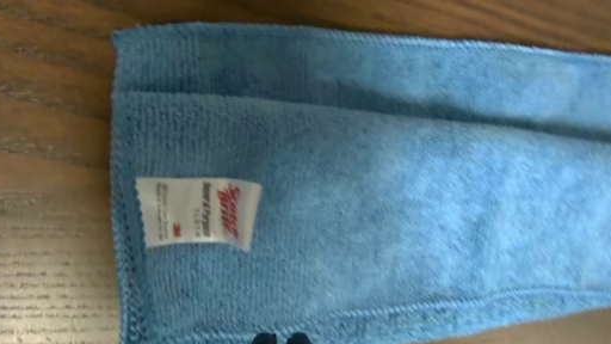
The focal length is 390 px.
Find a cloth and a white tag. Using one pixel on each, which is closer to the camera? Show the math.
Cloth: pixel (449, 157), depth: about 14.3 cm
White tag: pixel (197, 209), depth: about 11.9 cm
Depths: 11.9 < 14.3
Closer to the camera: white tag
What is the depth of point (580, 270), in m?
0.186
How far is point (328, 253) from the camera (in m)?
0.138
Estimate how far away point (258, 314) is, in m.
0.132
